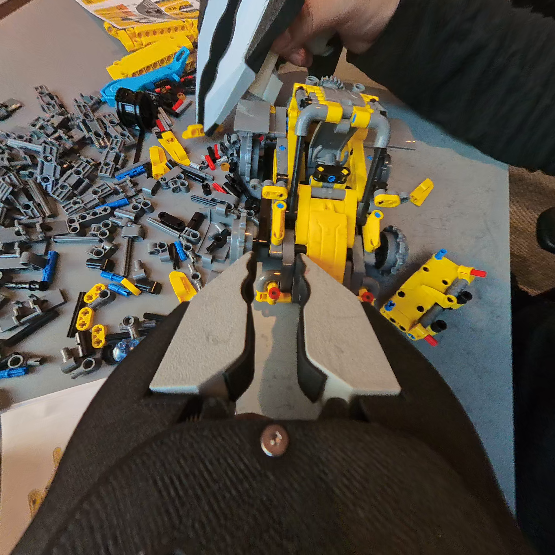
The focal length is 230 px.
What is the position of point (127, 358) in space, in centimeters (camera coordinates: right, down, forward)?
(-4.6, 2.5, 7.2)

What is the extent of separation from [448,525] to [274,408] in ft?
0.42

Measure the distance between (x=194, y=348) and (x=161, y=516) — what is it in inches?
1.57

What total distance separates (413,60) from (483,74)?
0.216ft

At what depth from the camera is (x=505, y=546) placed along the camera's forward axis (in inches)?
1.54

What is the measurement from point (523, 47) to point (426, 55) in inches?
3.10

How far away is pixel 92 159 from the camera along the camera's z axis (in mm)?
199

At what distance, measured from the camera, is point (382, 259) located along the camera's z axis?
0.590ft

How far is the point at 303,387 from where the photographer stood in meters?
0.08

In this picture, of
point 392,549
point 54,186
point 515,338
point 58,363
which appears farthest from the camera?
point 515,338

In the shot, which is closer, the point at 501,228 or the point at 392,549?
the point at 392,549

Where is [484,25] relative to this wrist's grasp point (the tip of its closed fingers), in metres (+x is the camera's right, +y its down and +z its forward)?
(0.183, -0.207, 0.053)

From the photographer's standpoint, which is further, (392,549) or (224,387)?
(224,387)

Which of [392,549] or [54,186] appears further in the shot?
[54,186]

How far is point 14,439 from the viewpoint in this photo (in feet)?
0.44

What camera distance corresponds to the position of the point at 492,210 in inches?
9.37

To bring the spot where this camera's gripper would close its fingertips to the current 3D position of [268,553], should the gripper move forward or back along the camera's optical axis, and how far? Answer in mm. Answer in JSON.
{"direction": "back", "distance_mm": 115}

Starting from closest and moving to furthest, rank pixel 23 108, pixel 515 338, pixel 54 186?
pixel 54 186, pixel 23 108, pixel 515 338

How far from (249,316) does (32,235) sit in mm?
191

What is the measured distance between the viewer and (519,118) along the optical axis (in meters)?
0.23

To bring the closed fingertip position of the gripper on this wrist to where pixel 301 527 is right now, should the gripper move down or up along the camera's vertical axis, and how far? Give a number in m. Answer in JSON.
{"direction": "down", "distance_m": 0.057}

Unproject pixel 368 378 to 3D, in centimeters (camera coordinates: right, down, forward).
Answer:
(2.6, 2.9, 6.6)

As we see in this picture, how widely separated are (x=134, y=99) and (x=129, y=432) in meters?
0.25

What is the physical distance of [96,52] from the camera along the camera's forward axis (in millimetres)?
253

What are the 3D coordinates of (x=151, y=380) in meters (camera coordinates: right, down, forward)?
(-0.035, 0.029, 0.065)

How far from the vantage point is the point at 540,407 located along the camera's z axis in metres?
0.20

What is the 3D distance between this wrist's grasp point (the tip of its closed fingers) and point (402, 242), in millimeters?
91
